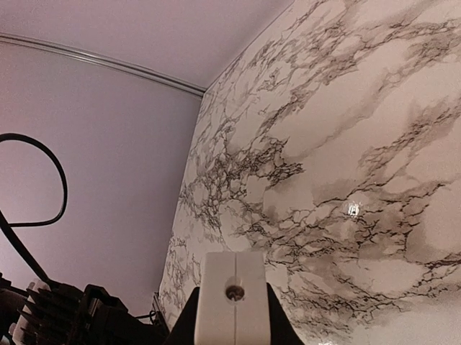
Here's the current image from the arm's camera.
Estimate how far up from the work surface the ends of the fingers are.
To bring its tips level with the work surface, the hand must descend 0.120 m.
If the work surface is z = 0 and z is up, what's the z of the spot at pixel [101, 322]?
Relative to the work surface, the height of the spot at pixel [101, 322] is 0.169 m.
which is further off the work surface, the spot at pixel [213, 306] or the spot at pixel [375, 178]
Of the spot at pixel [213, 306] and the spot at pixel [375, 178], the spot at pixel [213, 306] is higher.
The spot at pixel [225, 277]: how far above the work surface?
Measured up from the work surface, the spot at pixel [225, 277] is at 0.137 m.
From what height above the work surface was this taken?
The lens's height over the work surface is 0.169 m.
